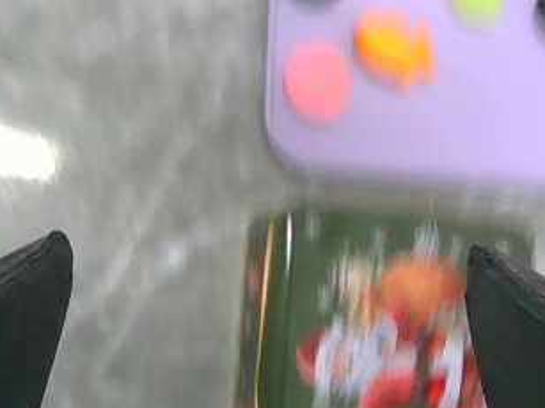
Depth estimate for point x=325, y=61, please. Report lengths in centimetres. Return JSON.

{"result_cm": 44.4}

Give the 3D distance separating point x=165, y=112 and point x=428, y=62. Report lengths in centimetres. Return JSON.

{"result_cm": 18.1}

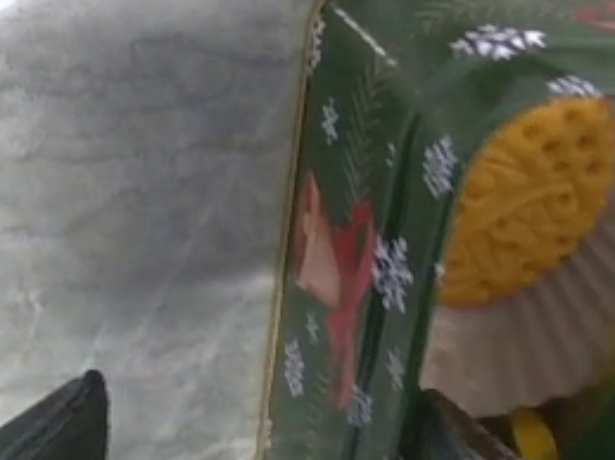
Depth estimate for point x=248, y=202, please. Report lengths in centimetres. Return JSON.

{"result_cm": 16.5}

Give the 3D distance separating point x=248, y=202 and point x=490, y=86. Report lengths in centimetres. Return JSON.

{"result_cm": 6.5}

